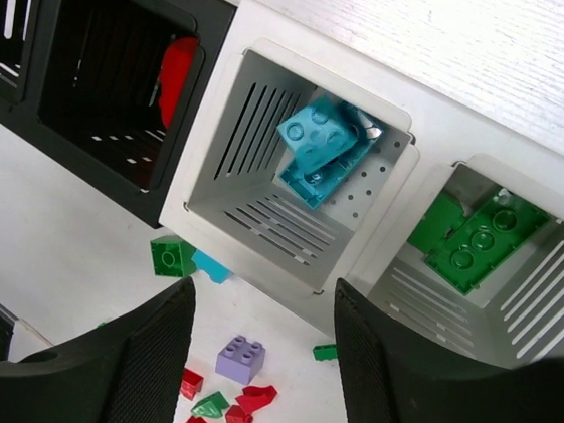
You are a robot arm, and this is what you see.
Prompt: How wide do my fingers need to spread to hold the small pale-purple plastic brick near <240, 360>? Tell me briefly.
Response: 3.7 cm or so.

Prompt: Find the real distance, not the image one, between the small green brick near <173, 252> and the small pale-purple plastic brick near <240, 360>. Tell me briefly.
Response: Just about 10.8 cm.

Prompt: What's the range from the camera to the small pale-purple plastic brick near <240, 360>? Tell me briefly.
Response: 33.1 cm.

